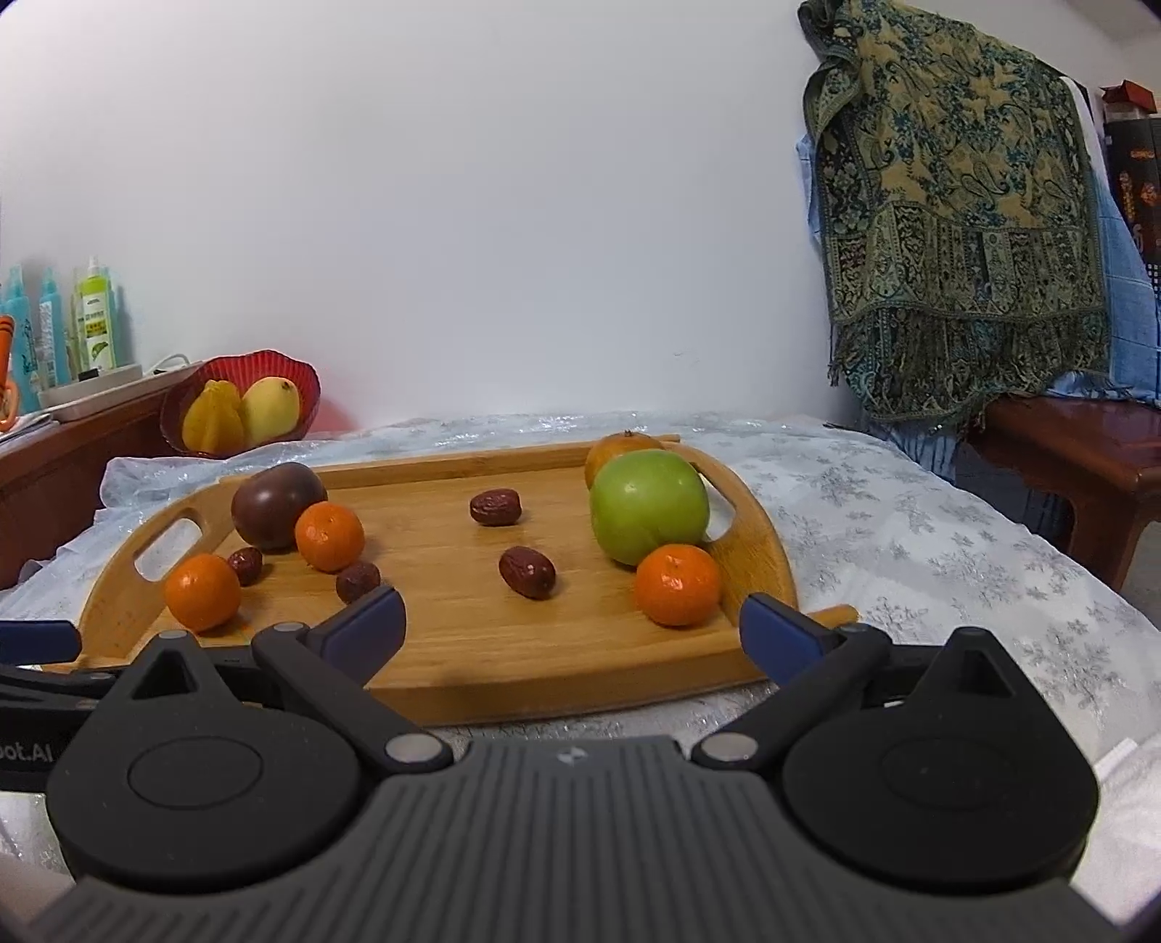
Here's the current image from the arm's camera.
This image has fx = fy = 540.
To blur out the patterned shawl for privacy, which half of the image can stay sharp, left or right?
Answer:
left
To move the small orange near (679, 577) onto the spot of the patterned shawl by the shortest path, which way does it go in the image, right or left?
Answer:
right
